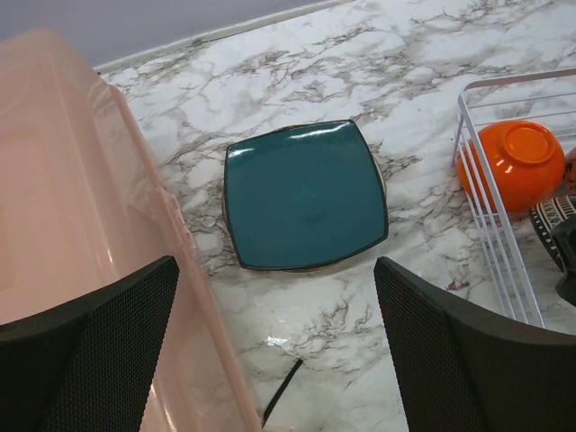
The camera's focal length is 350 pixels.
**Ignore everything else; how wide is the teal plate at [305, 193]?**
around 195mm

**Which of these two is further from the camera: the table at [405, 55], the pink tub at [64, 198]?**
the table

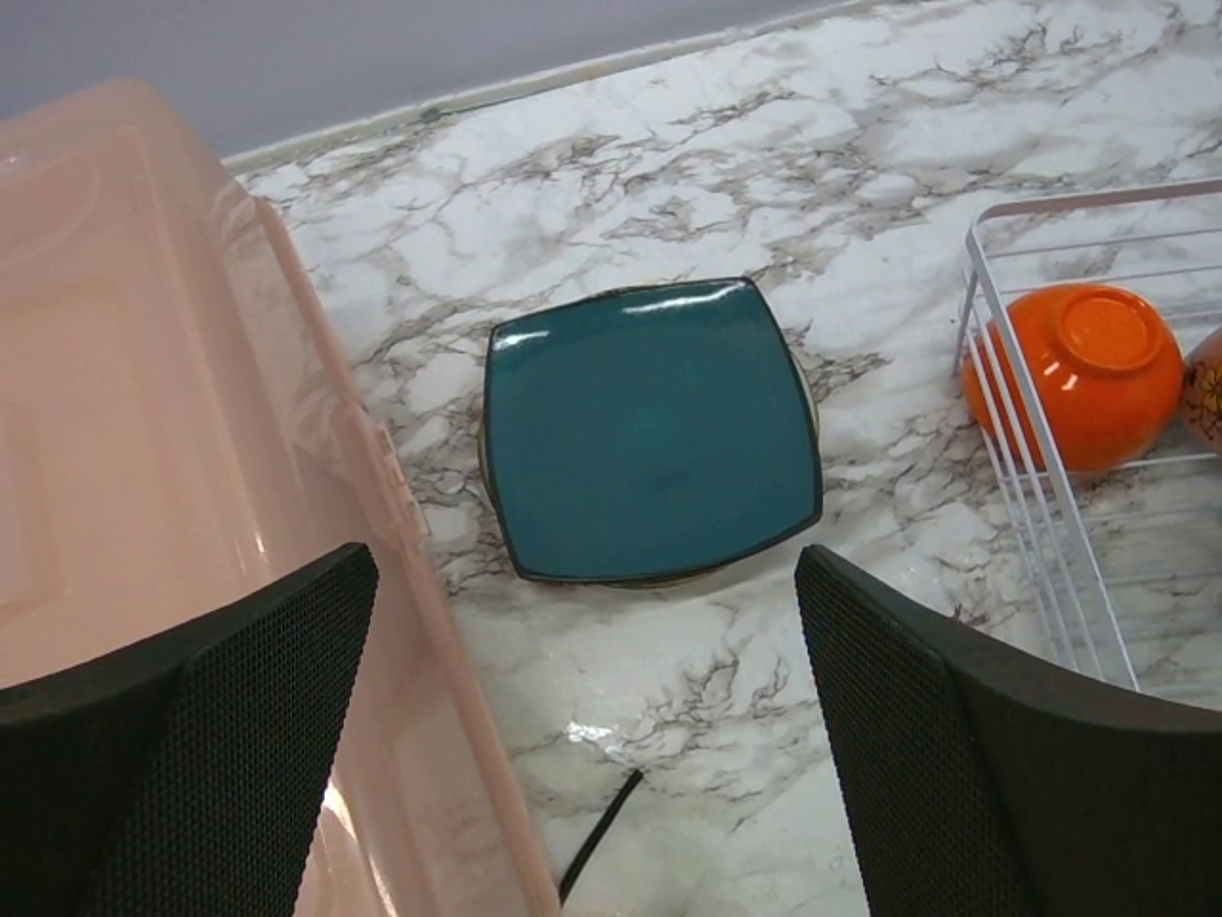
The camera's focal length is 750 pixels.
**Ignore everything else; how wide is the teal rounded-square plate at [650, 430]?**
around 194mm

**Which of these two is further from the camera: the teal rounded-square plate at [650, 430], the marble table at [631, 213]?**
the marble table

